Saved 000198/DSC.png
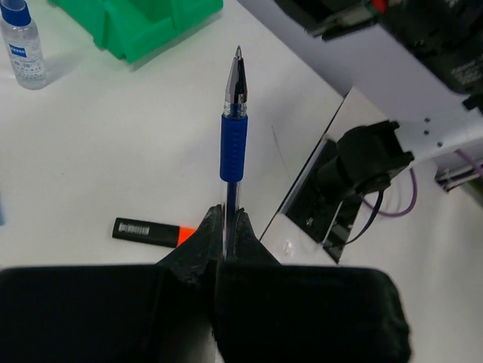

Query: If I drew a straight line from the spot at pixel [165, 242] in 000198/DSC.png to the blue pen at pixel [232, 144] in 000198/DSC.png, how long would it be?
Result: 10.0 inches
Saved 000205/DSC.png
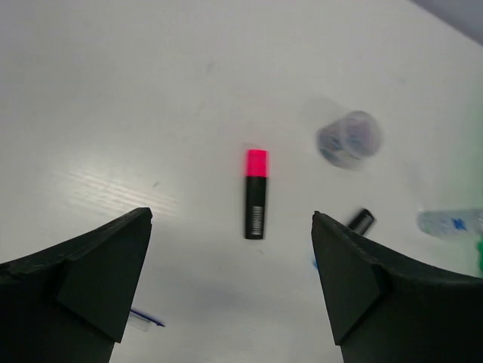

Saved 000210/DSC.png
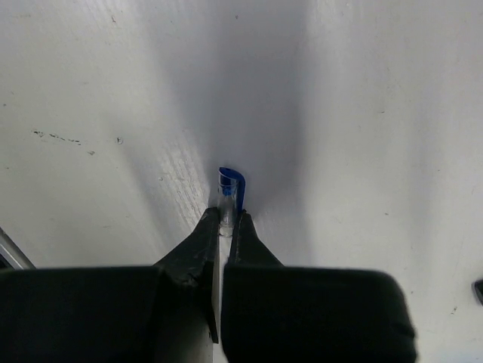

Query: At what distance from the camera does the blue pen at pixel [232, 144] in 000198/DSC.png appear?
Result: 4.6 inches
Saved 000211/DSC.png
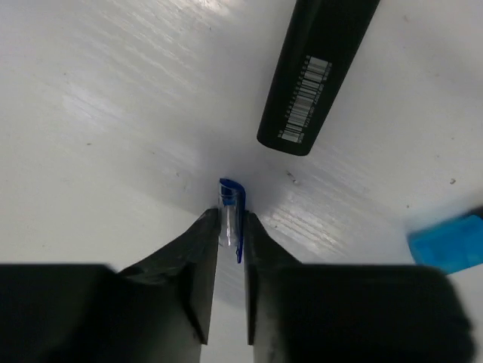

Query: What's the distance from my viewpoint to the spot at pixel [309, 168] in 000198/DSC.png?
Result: 19.8 inches
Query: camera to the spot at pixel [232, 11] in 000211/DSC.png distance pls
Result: 4.2 inches
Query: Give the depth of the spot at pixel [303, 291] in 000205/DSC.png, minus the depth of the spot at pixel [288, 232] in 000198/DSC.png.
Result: -2.8 inches
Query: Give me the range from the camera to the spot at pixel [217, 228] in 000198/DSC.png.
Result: 4.5 inches
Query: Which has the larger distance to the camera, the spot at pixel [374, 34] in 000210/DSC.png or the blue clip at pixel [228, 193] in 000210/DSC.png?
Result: The blue clip at pixel [228, 193] in 000210/DSC.png
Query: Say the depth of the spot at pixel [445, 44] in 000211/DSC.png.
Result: 4.4 inches
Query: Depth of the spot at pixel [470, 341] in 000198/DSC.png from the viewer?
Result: 20.2 inches
